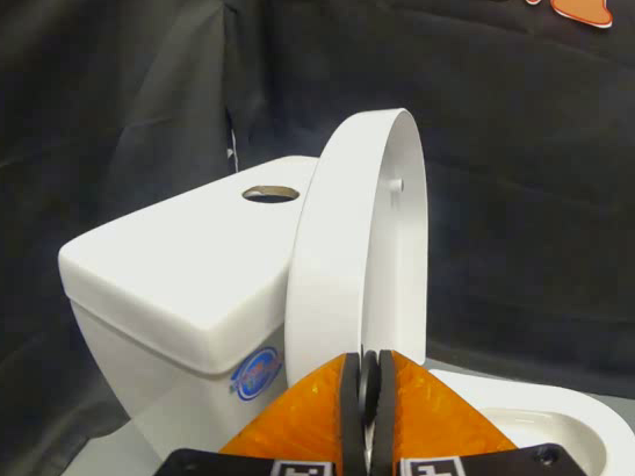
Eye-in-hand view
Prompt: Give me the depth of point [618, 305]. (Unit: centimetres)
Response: About 86.1 centimetres from the camera.

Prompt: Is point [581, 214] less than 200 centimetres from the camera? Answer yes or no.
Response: Yes.

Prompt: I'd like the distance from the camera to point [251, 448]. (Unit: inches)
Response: Somewhere near 3.5 inches.

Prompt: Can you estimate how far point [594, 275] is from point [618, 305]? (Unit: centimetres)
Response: Just about 16.1 centimetres.

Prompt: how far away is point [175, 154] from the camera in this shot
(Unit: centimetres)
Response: Close to 100.6 centimetres.

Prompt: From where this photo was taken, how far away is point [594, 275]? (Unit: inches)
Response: The depth is 34.0 inches.

